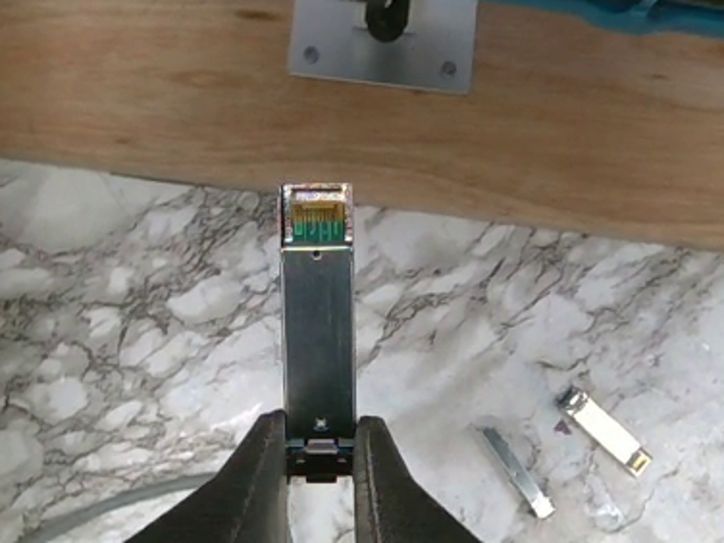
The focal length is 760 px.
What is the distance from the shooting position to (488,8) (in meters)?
0.433

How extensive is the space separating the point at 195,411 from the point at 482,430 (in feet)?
0.504

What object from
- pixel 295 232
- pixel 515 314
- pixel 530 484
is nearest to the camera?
pixel 295 232

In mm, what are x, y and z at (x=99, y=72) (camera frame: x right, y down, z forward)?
(-142, -107, 416)

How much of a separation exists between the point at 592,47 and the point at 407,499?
38.8 cm

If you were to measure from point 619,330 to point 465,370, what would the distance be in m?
0.089

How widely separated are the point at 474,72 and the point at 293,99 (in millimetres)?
101

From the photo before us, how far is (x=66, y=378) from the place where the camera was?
398mm

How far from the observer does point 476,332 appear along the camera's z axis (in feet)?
1.350

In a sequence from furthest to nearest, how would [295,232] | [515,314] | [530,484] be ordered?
1. [515,314]
2. [530,484]
3. [295,232]

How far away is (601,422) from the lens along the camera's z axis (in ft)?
1.301

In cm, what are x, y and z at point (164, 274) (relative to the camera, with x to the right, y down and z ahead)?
(-10.7, 0.2, 41.0)

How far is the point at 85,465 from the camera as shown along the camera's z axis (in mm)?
389

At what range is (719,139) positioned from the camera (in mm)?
424

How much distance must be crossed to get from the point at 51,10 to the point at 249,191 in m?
0.146

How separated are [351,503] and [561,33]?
0.929ft

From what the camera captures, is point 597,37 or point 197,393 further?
point 597,37

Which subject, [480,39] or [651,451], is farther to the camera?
[480,39]

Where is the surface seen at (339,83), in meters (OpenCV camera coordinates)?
(-0.012, -0.101, 0.421)

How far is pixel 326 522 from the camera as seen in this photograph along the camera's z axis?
38.9 cm

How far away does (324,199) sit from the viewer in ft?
0.461

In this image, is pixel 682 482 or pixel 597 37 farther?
pixel 597 37

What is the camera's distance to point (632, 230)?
41.3 centimetres
